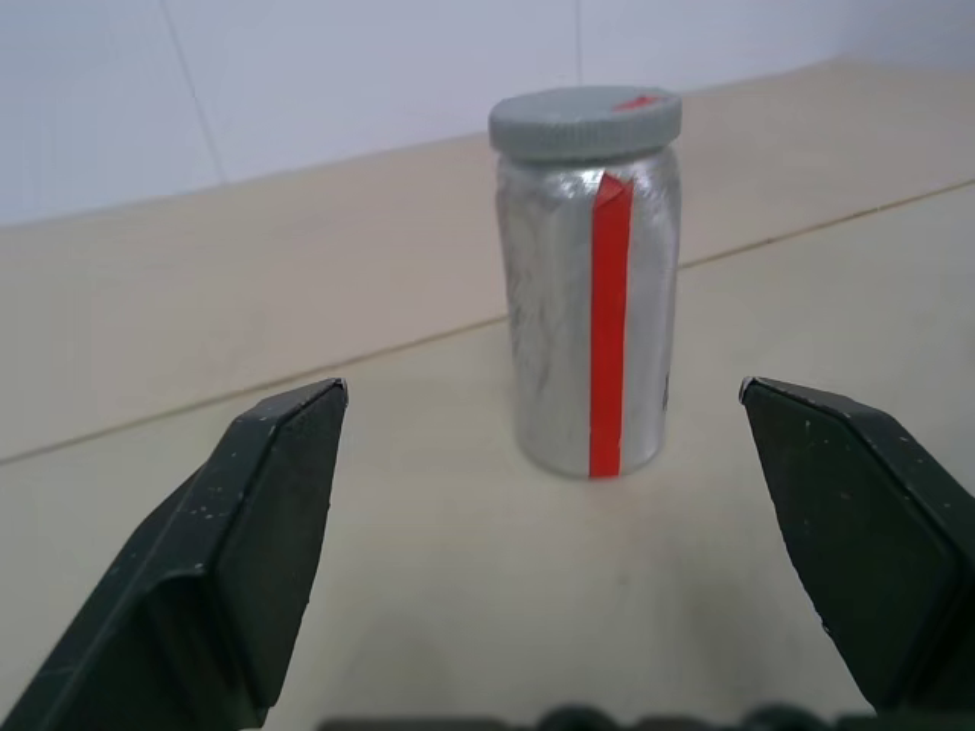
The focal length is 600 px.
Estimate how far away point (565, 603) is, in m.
0.154
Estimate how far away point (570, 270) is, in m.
0.154
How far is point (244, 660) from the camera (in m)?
0.064
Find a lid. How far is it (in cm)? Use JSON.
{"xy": [584, 121], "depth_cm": 13.8}
